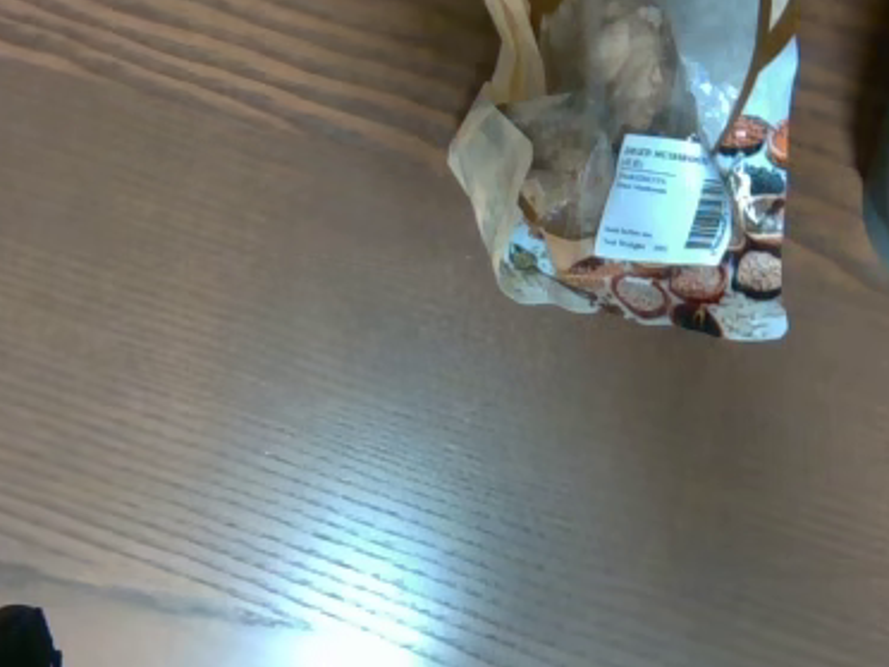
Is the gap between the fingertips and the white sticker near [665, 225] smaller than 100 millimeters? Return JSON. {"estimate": false}
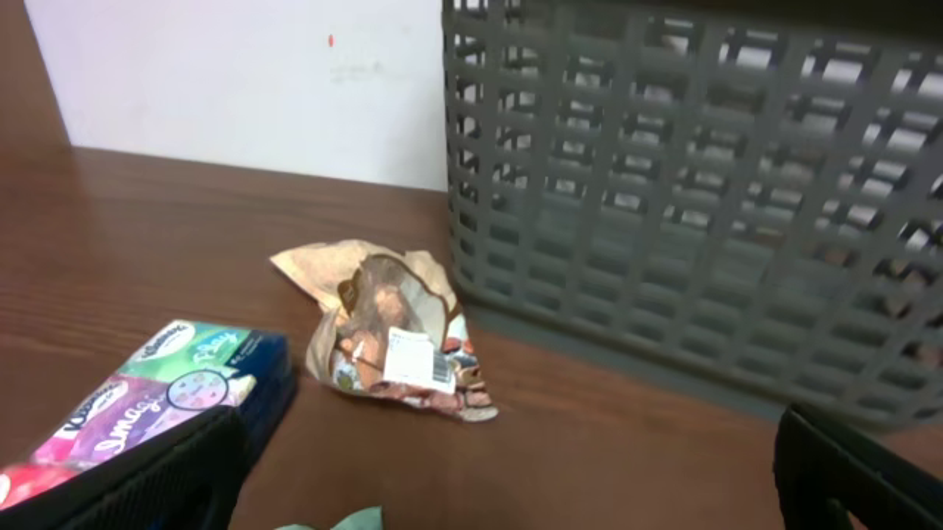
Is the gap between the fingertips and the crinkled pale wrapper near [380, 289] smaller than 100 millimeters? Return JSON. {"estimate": false}
